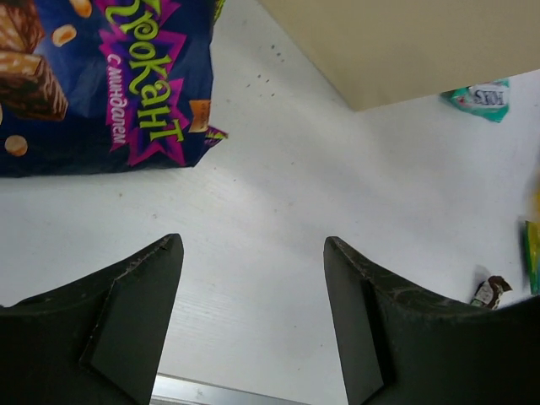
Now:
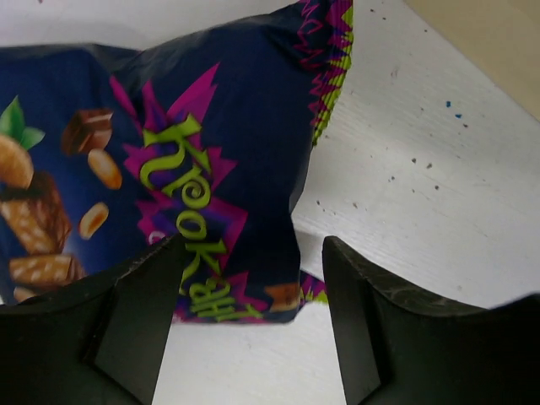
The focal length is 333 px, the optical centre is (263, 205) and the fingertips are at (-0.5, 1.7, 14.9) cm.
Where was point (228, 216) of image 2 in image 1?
[171, 40]
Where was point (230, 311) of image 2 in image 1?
[163, 127]
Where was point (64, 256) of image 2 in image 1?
[34, 56]
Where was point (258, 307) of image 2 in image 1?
[182, 125]
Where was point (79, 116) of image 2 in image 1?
out of view
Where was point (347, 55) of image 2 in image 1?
out of view
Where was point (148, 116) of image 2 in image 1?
out of view
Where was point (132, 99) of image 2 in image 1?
out of view
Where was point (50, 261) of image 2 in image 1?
[19, 58]
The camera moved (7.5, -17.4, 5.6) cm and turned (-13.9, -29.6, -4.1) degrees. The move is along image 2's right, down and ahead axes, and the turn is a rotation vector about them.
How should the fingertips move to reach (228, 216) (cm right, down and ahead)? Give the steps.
Same point in image 1: (171, 40)
Lens distortion: small
Without the rotation = (171, 40) rotated by (13.9, 29.6, 4.1) degrees = (365, -79)
Disparity in y = -79 - 216 = -295 px
Pixels from centre = -79 - 205 = -284 px
Depth = (focal length × move down - pixels from centre × move ahead) / disparity = (333 × (-17.4) - (-284) × 5.6) / (-295) = (-5794.2 - (-1590.4)) / (-295) = -4203.8 / (-295) = 14.3 cm
Right of the camera = (x - centre x) × depth / focal length = (228 - 263) × 14.3 / 333 = -1.5 cm
Down from the camera = (y - centre y) × depth / focal length = (216 - 205) × 14.3 / 333 = 0.5 cm
Offset = (right, down, depth) - fingertips = (-1.5, 0.5, 14.3) - (-0.5, 1.7, 14.9) = (-1.0, -1.2, -0.6) cm
Between the fingers? maybe
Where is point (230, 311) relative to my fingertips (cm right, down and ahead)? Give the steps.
Same point in image 1: (163, 127)
Lens distortion: small
Without the rotation = (163, 127) rotated by (13.9, 29.6, 4.1) degrees = (348, 34)
Disparity in y = 34 - 311 = -277 px
Pixels from centre = 34 - 205 = -171 px
Depth = (focal length × move down - pixels from centre × move ahead) / disparity = (333 × (-17.4) - (-171) × 5.6) / (-277) = (-5794.2 - (-957.6)) / (-277) = -4836.6 / (-277) = 17.5 cm
Right of the camera = (x - centre x) × depth / focal length = (230 - 263) × 17.5 / 333 = -1.7 cm
Down from the camera = (y - centre y) × depth / focal length = (311 - 205) × 17.5 / 333 = 5.6 cm
Offset = (right, down, depth) - fingertips = (-1.7, 5.6, 17.5) - (-0.5, 1.7, 14.9) = (-1.2, 3.9, 2.6) cm
Between the fingers? no
